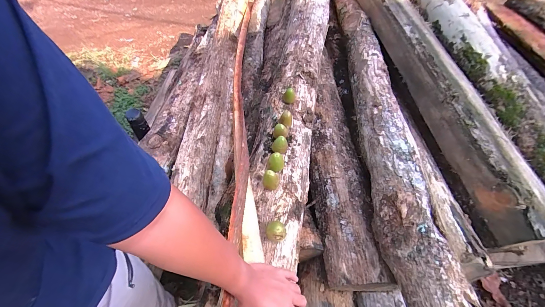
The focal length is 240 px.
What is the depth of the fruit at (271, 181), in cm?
60.6
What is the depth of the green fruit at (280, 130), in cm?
69.1
